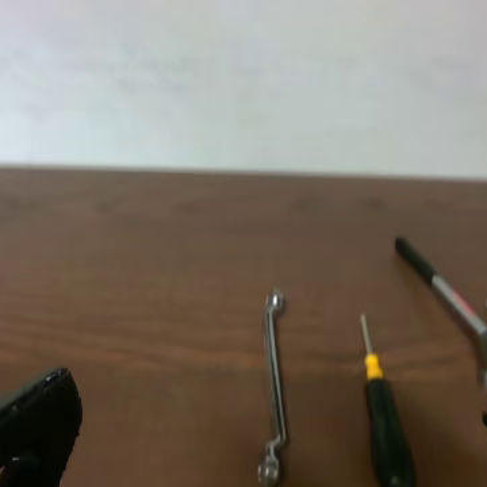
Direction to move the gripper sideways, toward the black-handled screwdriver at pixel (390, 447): right.
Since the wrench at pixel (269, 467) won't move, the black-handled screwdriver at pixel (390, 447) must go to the left in the image to meet it.
